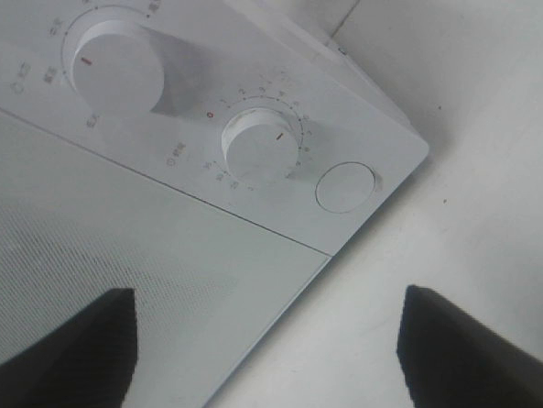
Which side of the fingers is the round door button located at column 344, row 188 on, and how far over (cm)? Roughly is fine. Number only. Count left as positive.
-5
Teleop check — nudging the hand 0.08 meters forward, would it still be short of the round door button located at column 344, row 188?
yes
